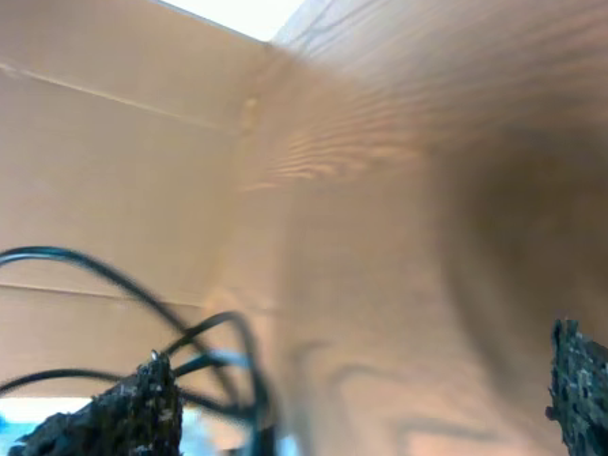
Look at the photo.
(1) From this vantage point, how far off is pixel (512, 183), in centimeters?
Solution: It's about 26.8 cm away.
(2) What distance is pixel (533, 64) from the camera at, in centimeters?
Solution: Looks like 26.9 cm.
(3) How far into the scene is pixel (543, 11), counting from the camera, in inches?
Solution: About 10.6 in from the camera.
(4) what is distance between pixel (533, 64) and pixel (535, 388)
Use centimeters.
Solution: approx 19.9 cm
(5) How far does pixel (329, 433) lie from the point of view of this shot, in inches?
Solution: It's 16.5 in away.
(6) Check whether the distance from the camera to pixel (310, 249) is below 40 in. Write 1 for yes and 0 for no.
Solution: 1
